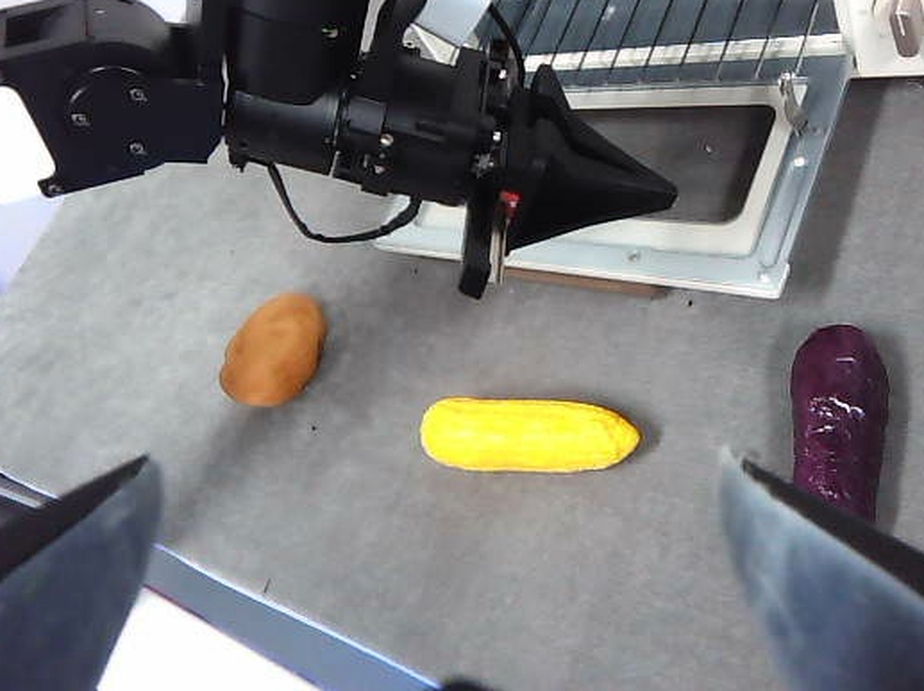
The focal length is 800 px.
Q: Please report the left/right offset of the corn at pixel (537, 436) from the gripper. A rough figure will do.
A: Something like 5 cm right.
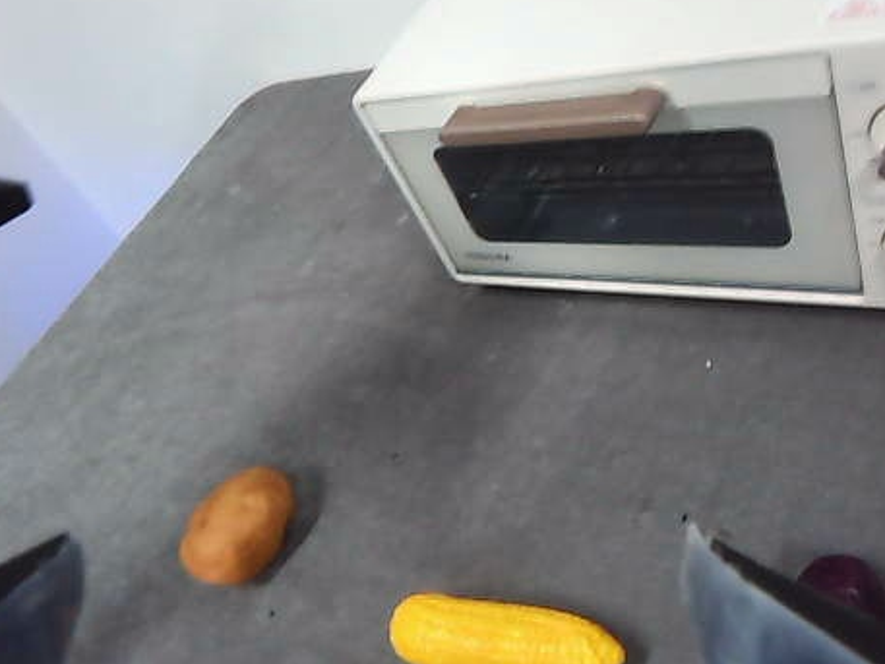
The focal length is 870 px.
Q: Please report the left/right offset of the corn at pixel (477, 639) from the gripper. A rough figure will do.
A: Something like 5 cm right.
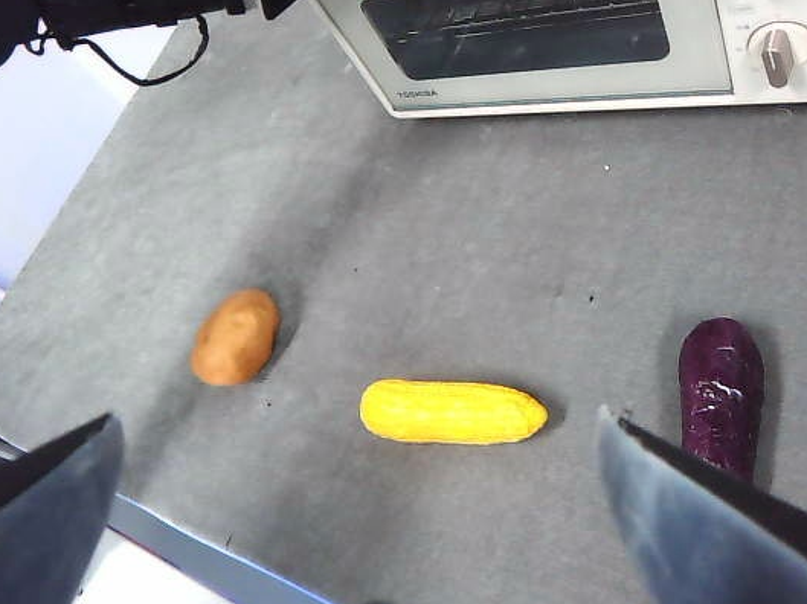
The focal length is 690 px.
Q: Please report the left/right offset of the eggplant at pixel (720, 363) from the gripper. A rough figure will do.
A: Something like 19 cm right.
